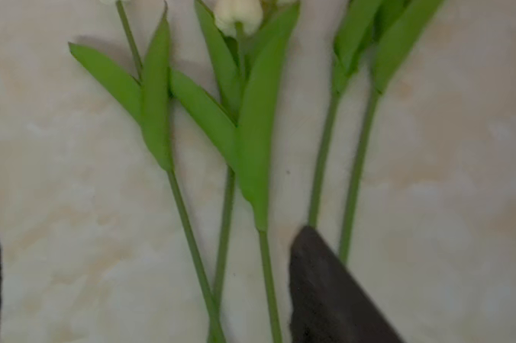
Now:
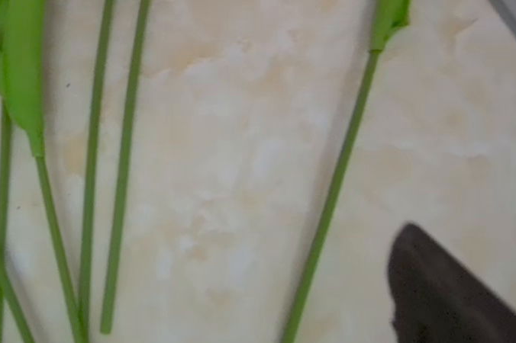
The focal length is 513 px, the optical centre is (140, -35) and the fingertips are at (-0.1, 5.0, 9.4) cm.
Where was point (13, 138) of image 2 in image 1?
[234, 207]
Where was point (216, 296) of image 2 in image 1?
out of view
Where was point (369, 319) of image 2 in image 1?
out of view
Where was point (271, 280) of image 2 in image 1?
out of view
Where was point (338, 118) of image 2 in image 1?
out of view
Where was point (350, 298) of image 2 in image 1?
out of view
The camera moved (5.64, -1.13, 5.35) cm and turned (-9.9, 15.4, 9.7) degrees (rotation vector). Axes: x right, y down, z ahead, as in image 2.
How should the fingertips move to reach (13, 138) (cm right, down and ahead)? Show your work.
Match in image 1: (234, 207)
Lens distortion: small
With the camera's turn undone = (234, 207) rotated by (9.9, -15.4, -9.7) degrees = (123, 96)
Disparity in x = 123 − 13 = 110 px
Pixels from centre = 123 − 140 = -17 px
Depth = (focal length × move right − pixels from centre × move ahead) / disparity = (513 × 5.64 − (-17) × 5.35) / 110 = (2893.32 − (-90.95)) / 110 = 2984.27 / 110 = 27.1 cm
Right of the camera ≈ -6.7 cm
Down from the camera ≈ 8.6 cm
Offset = (right, down, depth) − fingertips = (-6.7, 8.6, 27.1) − (-0.1, 5.0, 9.4) = (-6.6, 3.6, 17.7) cm
Is that point where the fingertips would close? no
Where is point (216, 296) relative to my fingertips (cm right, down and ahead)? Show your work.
Match in image 1: out of view, so can't triangulate
Estimated depth ≈ 24.0 cm
Right of the camera ≈ 3.6 cm
Down from the camera ≈ 14.5 cm
Offset = (right, down, depth) − fingertips = (3.6, 14.5, 24.0) − (-0.1, 5.0, 9.4) = (3.7, 9.5, 14.6) cm
Is that point where the fingertips would close? no
